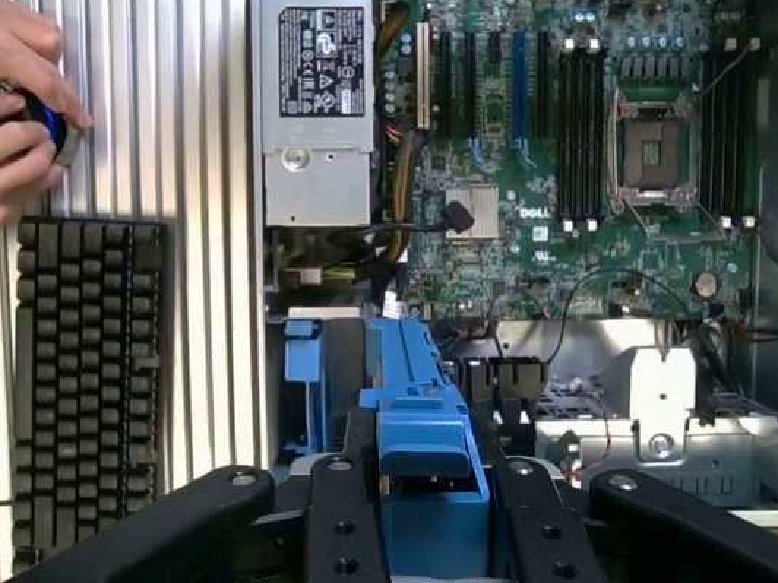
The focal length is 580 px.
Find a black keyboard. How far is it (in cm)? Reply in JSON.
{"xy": [88, 377], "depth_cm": 48.4}
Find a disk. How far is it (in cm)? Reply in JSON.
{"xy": [420, 421], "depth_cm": 11.9}
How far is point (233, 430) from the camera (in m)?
0.519
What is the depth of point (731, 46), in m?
0.471
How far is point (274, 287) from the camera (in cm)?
36.9
